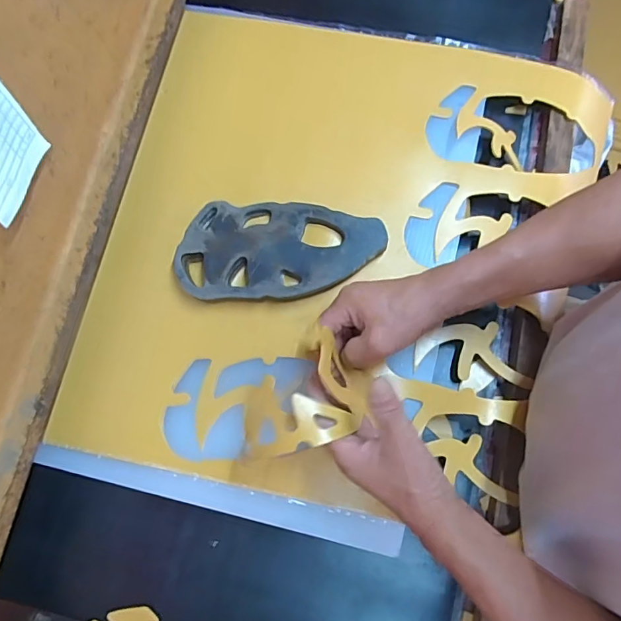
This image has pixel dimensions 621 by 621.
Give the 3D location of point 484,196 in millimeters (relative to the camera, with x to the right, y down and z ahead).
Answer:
(202, -132, 545)

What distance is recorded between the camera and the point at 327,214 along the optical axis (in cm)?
52.5

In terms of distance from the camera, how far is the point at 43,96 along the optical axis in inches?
17.33

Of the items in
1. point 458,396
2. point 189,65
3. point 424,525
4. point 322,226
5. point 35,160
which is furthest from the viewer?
point 189,65

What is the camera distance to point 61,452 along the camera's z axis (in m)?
0.51

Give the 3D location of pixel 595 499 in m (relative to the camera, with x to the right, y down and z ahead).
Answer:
(0.199, 0.132, 0.318)

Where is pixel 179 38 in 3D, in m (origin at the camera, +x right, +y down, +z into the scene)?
(-0.163, -0.339, 0.607)

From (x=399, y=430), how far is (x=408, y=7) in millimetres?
605

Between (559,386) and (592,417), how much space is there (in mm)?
61

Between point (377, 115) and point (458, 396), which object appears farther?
point (377, 115)

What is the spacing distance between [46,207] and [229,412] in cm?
27.0

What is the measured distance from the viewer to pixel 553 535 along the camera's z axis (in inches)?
15.13

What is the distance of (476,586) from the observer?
341 mm

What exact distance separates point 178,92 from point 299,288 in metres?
0.33

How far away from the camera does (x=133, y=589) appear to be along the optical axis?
48.8cm

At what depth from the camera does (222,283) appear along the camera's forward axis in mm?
517

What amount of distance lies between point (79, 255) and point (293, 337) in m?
0.25

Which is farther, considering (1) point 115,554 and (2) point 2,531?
(1) point 115,554

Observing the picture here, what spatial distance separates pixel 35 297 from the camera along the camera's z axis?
0.46 m

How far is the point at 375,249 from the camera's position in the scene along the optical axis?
505mm

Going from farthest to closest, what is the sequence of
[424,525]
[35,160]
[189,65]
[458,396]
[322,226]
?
[189,65], [322,226], [458,396], [35,160], [424,525]

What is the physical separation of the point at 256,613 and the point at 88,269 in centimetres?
39.7

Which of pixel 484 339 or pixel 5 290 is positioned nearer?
pixel 5 290
